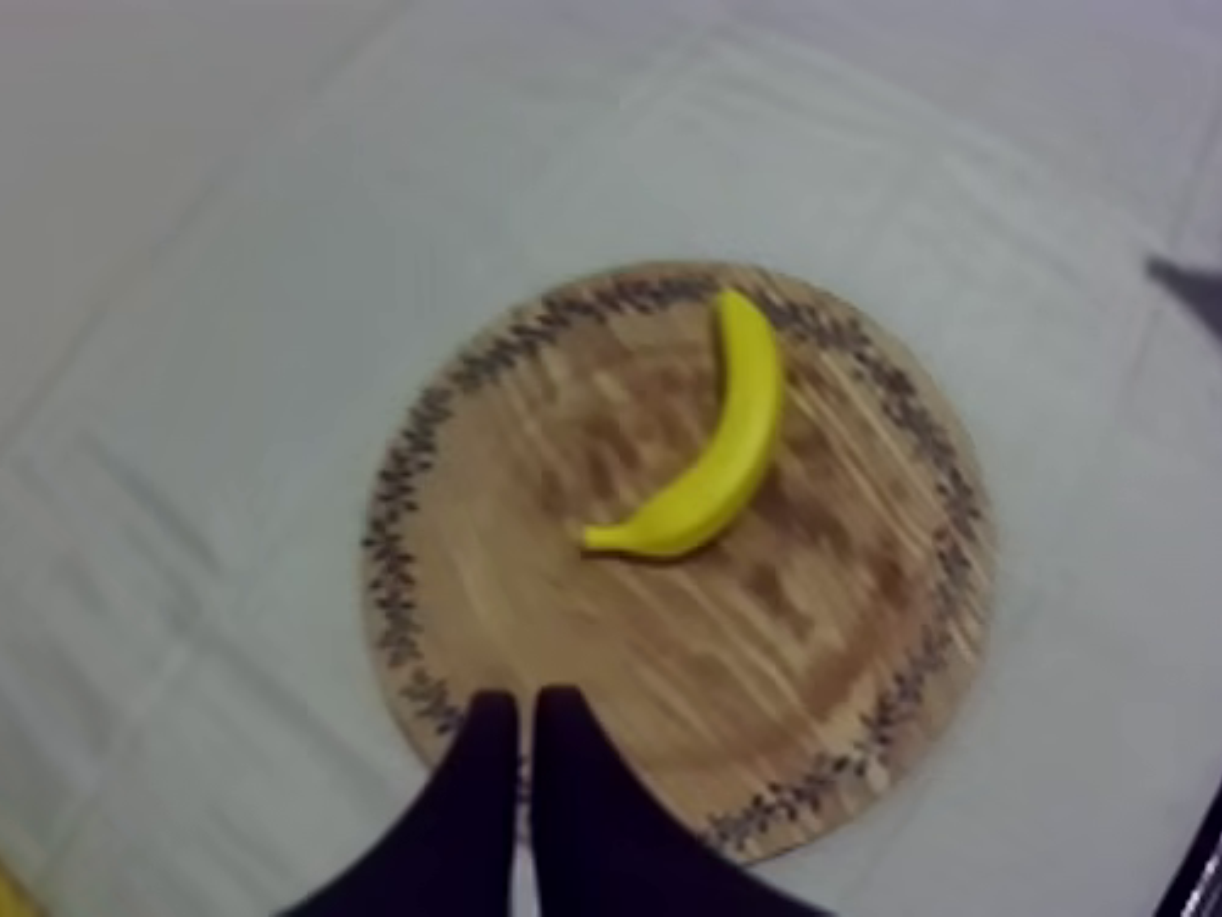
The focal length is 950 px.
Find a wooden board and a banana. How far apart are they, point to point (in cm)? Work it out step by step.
Wooden board: pixel (771, 657), depth: about 44.2 cm
Banana: pixel (693, 508), depth: about 46.0 cm
Difference in the image plane: about 8.1 cm
Depth difference = 46.0 - 44.2 = 1.8 cm
Straight-line distance = sqrt(difference in the image plane^2 + depth difference^2) = sqrt(8.1^2 + 1.8^2) = 8.3 cm
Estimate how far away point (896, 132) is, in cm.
52.8
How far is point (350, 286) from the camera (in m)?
0.579
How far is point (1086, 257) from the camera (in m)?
0.469
